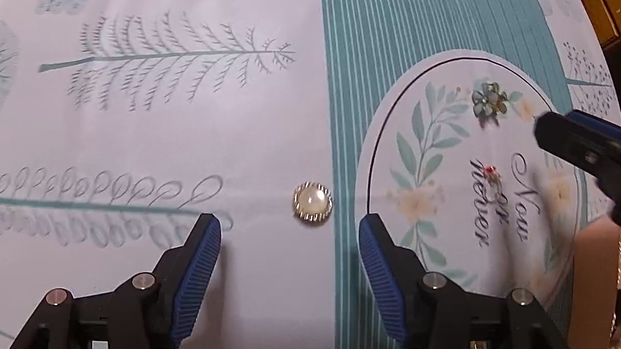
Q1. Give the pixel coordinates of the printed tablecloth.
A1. (145, 119)

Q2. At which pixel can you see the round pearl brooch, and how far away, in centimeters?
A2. (313, 202), 15.2 centimetres

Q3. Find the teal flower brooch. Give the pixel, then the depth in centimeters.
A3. (491, 102), 18.1 centimetres

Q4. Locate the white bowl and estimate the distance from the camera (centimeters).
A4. I can't spot any white bowl.

